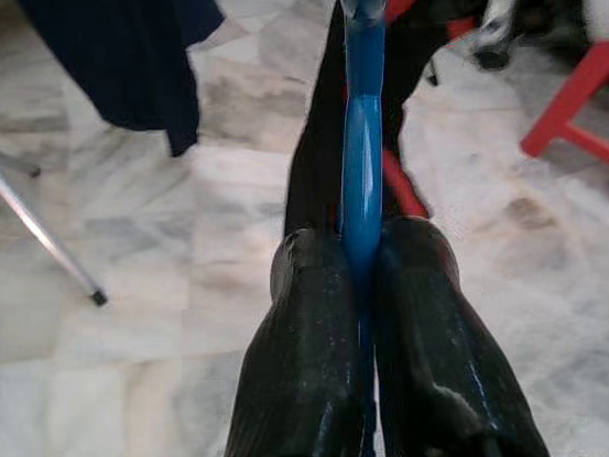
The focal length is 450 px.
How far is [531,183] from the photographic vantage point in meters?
1.158

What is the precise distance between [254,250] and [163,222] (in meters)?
0.242

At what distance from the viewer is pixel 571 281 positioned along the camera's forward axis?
101.3 centimetres

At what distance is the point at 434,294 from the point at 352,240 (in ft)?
0.094

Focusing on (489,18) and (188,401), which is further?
(188,401)

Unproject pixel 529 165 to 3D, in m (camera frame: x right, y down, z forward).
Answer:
(0.616, -0.172, 1.189)

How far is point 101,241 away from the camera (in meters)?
1.094

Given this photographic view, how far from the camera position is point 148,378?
92.9 centimetres

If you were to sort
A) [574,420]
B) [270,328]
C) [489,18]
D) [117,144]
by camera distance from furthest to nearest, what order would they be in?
[117,144]
[574,420]
[489,18]
[270,328]

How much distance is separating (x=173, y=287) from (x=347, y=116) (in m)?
0.988

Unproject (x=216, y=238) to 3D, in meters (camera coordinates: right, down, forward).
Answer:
(-0.208, 0.024, 1.088)

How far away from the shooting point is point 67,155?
124.2 centimetres

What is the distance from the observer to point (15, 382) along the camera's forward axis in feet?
3.065

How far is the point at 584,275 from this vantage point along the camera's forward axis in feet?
3.347

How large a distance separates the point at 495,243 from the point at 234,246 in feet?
2.066

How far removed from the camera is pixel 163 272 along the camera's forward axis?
3.428 feet

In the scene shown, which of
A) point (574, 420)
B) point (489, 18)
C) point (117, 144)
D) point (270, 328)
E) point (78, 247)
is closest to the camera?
point (270, 328)

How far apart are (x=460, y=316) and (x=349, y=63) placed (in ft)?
0.191

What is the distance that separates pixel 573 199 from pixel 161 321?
1.055 metres

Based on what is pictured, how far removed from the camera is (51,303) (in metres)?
1.014

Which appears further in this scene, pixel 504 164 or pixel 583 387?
pixel 504 164

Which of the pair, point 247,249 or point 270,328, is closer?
point 270,328

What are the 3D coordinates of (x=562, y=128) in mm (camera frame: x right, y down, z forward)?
(660, -256, 1103)
